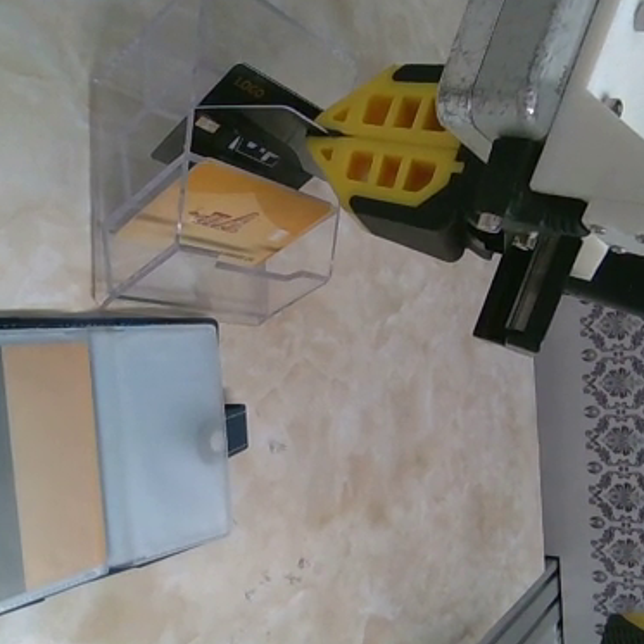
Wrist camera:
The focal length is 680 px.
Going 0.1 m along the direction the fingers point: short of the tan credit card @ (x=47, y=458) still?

Yep

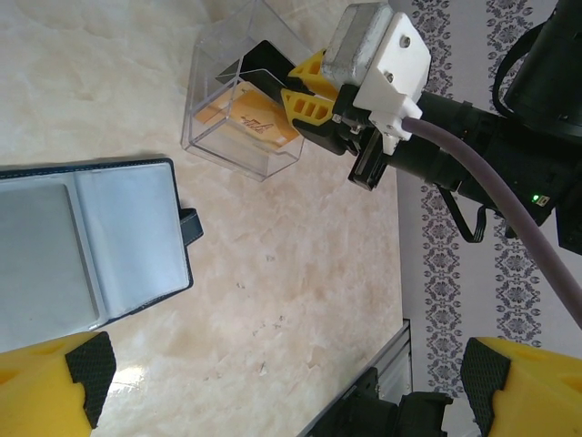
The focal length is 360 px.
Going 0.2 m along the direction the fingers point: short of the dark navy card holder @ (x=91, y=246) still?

Nope

